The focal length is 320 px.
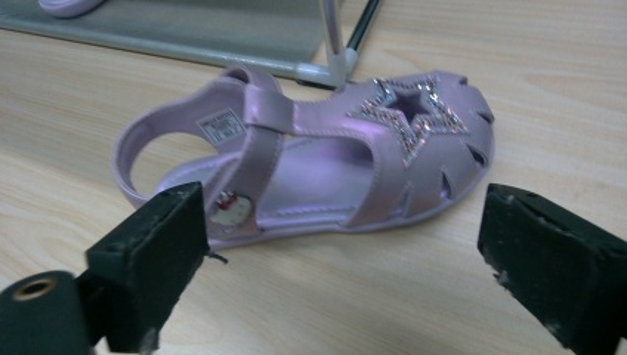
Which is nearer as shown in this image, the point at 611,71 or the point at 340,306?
the point at 340,306

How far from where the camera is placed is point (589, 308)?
0.061 meters

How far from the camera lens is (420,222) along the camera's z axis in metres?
0.160

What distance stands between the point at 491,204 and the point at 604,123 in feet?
0.483

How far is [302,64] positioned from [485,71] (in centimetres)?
11.7

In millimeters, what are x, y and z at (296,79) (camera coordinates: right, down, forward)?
(-11, -66, 216)

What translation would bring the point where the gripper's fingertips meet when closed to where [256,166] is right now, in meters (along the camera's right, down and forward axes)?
(-0.030, -0.011, 0.007)

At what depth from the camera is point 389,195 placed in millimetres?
136

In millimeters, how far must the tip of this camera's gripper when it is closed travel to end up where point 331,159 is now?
57

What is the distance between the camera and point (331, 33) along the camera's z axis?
175mm

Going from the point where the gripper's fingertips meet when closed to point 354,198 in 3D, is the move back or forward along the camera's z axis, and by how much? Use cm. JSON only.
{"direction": "forward", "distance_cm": 4.3}

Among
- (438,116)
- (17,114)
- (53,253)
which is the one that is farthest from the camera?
(17,114)

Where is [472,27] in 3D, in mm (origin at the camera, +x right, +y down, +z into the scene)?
(111, -104, 222)

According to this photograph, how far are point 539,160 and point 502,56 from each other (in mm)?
79

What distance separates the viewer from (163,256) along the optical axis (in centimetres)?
6.9

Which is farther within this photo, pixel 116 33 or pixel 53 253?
pixel 116 33

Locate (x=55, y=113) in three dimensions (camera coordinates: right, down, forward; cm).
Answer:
(-19.4, -4.8, 24.1)

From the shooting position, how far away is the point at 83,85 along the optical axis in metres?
0.252

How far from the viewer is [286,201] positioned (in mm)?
160

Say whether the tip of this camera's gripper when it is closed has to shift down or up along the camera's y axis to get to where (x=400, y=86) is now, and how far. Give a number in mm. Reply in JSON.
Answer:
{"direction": "up", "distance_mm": 47}

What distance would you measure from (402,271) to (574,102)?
141 millimetres

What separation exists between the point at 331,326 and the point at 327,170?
0.240 ft

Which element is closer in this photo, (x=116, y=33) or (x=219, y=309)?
(x=219, y=309)

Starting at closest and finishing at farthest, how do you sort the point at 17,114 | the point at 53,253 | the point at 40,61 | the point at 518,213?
the point at 518,213 < the point at 53,253 < the point at 17,114 < the point at 40,61

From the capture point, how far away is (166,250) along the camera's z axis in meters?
0.071

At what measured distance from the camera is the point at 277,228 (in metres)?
0.153

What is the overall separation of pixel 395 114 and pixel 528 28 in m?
0.155
